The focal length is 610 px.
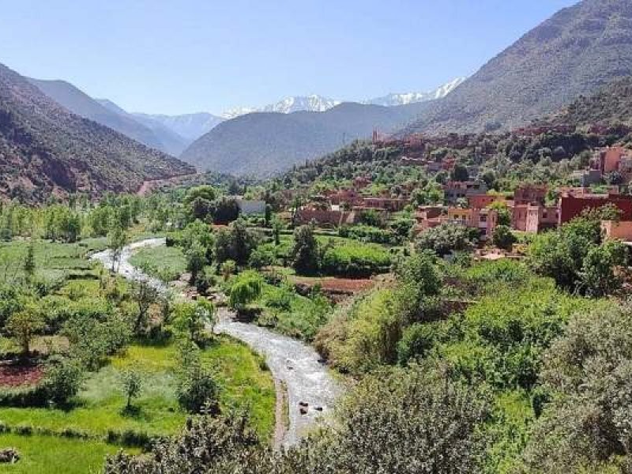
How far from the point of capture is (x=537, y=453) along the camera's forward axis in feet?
58.0

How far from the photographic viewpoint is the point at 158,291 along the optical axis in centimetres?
4630

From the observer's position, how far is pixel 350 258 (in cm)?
6641

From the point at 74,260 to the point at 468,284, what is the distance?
4836 cm

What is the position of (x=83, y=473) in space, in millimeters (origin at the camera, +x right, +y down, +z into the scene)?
(-9147, 9304, 23933)

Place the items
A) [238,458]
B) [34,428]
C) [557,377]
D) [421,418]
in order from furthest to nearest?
[34,428] → [557,377] → [421,418] → [238,458]

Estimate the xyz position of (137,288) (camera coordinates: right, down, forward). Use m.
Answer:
(-13.24, 3.83, 45.07)

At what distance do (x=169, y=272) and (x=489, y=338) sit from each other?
31.0m

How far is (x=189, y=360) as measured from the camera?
116 ft

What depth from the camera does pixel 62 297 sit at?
4770cm

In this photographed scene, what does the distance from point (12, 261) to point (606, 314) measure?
6312cm

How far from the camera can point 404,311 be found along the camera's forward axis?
3652cm

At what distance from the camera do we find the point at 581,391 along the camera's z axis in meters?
18.7

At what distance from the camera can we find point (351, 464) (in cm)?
1298

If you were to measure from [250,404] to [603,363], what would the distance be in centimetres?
1611

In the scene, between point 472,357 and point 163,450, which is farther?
point 472,357

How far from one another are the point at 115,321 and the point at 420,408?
95.5 feet

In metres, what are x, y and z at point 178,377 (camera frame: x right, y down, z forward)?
(-7.65, 7.78, 33.81)

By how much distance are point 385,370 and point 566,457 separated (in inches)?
474

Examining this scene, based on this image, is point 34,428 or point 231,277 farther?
point 231,277

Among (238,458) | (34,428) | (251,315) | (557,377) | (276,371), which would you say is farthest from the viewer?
(251,315)

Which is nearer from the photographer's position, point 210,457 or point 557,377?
point 210,457

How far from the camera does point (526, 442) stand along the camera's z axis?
22.1m
